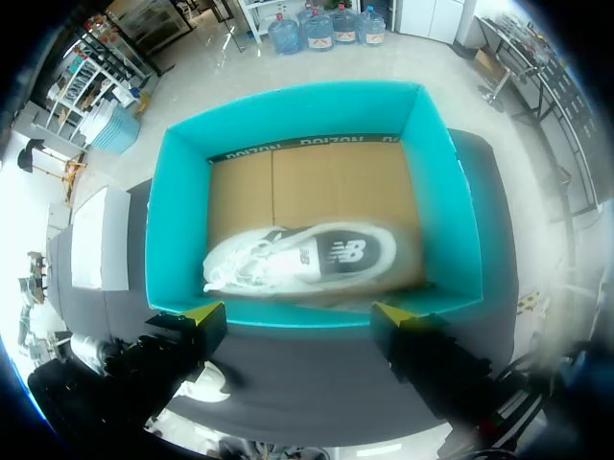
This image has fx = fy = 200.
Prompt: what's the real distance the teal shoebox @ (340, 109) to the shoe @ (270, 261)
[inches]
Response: 9.4 in

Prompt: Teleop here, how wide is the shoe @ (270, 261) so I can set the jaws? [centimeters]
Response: 8.1 cm

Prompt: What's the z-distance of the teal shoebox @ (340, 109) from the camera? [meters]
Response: 0.259 m

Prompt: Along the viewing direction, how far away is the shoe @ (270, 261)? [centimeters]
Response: 25.1 cm

